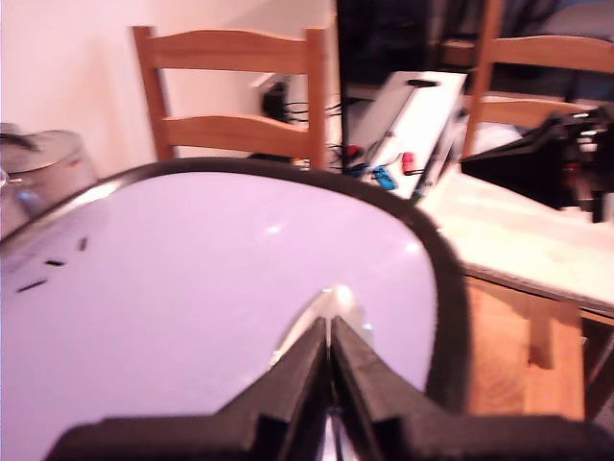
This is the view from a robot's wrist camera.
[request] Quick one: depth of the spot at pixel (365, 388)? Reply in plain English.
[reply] In camera coordinates, the spot at pixel (365, 388) has a depth of 88 millimeters.
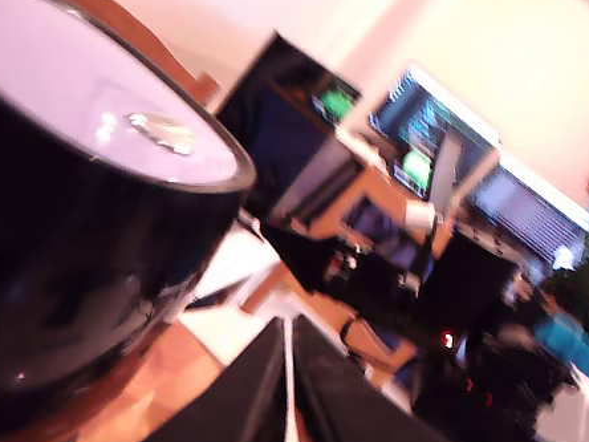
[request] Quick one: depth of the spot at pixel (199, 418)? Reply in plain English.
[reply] In camera coordinates, the spot at pixel (199, 418) has a depth of 89 millimeters.
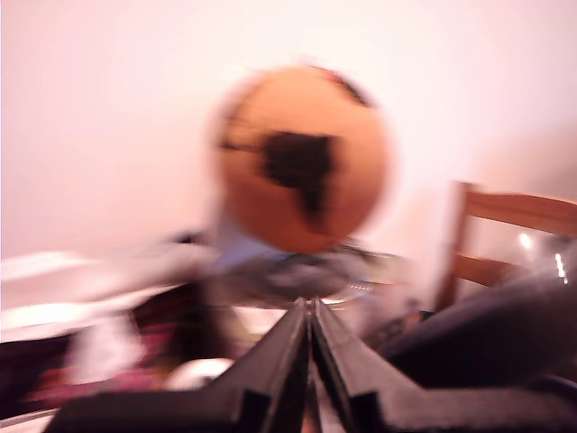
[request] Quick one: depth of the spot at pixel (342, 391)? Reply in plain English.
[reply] In camera coordinates, the spot at pixel (342, 391) has a depth of 81 millimeters.
